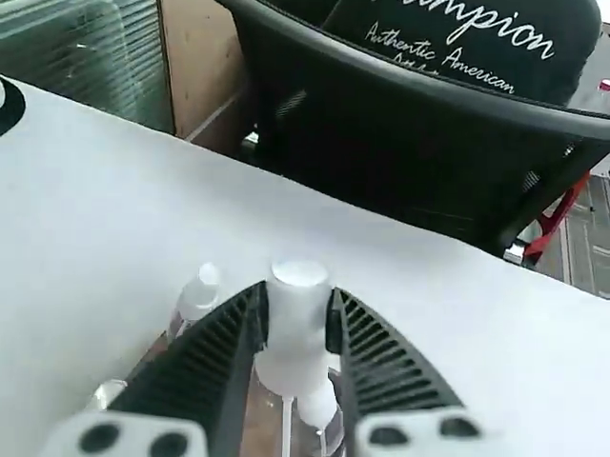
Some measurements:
The picture puts the point at (376, 256) at a depth of 0.490 meters.
The picture puts the point at (191, 129) at a depth of 1.320 meters.
The picture puts the point at (176, 45) at a depth of 1.146 meters.
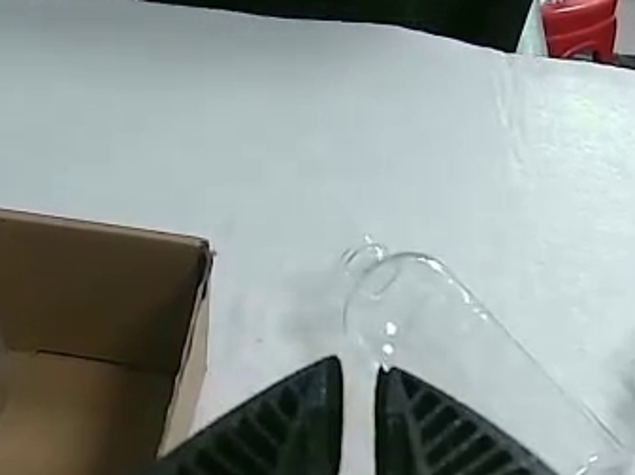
The picture puts the point at (157, 34) at a depth of 0.432 meters.
The picture puts the point at (398, 247) at a depth of 0.323 meters.
The picture puts the point at (17, 336) at a depth of 0.259 meters.
